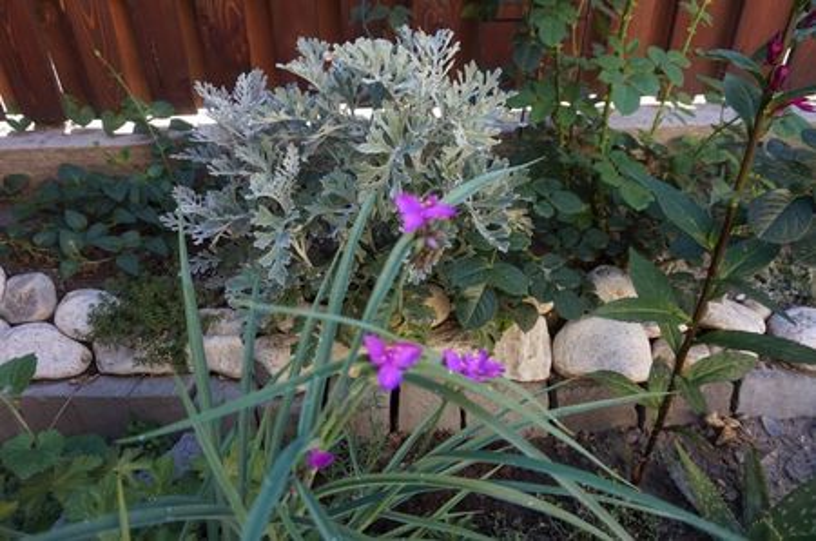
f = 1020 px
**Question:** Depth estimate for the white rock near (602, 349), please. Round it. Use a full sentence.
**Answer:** Relative to the camera, the white rock near (602, 349) sits at a depth of 4 ft.

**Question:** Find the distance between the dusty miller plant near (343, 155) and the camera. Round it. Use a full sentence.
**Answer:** The dusty miller plant near (343, 155) sits 4 ft from the camera.

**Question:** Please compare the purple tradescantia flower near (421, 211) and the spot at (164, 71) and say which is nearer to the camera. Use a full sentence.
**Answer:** Of the spot at (164, 71) and the purple tradescantia flower near (421, 211), the one nearer the lens is the purple tradescantia flower near (421, 211).

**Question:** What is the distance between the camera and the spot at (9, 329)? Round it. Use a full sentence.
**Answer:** From the viewpoint of this photo, the spot at (9, 329) is 4 ft away.

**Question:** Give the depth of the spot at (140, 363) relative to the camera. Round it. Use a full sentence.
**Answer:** The distance from the camera to the spot at (140, 363) comes out to 4 ft.

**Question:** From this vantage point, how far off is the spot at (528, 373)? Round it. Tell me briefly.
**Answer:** The spot at (528, 373) is at a depth of 4 ft.

